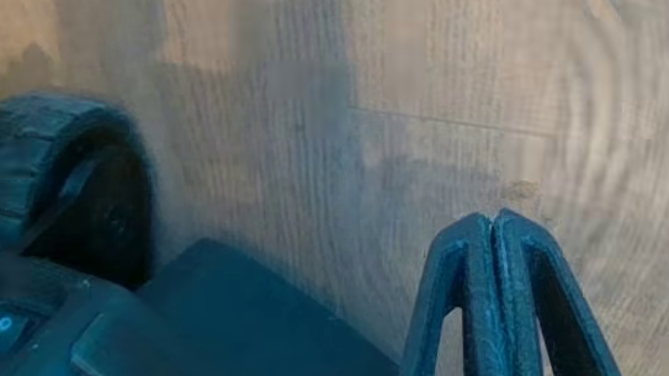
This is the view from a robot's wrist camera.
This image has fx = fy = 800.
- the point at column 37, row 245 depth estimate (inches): 18.1
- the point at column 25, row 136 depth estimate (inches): 18.5
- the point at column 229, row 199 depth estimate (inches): 22.2
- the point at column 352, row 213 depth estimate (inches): 20.9
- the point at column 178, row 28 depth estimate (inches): 19.7
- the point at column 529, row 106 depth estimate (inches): 17.3
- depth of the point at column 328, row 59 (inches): 18.6
